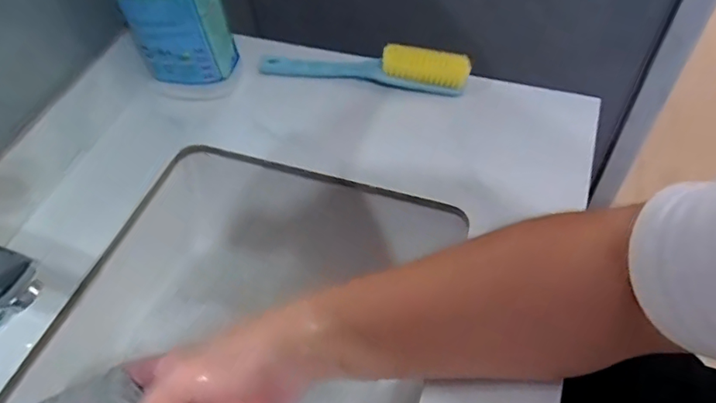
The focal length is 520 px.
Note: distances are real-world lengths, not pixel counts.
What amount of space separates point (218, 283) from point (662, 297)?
41.2 cm

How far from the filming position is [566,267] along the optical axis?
323mm

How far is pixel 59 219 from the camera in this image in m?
0.487

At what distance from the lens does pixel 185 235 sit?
0.549 m

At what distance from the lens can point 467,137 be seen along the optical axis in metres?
0.504

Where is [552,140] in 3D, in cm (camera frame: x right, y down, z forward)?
(18.6, -5.8, 50.3)

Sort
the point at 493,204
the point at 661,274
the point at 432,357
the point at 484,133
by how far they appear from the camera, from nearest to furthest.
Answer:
1. the point at 661,274
2. the point at 432,357
3. the point at 493,204
4. the point at 484,133

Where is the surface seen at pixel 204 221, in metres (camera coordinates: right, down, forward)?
(-0.164, 0.021, 0.558)

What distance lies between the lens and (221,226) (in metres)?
0.566

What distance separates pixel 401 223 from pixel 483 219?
7.6 centimetres

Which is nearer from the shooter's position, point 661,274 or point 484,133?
point 661,274

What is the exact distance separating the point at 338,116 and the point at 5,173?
30.6 centimetres

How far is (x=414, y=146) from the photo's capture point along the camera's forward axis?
49.6 centimetres

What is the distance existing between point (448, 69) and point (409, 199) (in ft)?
0.502

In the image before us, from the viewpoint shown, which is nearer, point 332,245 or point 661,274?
point 661,274

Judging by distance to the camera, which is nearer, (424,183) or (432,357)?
(432,357)

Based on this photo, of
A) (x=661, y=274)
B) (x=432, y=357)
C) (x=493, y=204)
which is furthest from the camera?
(x=493, y=204)

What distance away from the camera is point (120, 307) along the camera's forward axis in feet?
1.640

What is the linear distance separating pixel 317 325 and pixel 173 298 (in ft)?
0.865

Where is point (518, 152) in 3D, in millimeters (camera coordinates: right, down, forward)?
(150, -46, 493)

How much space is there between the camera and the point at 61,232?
19.14 inches

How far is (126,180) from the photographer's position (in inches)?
20.50

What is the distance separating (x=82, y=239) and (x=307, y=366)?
293mm
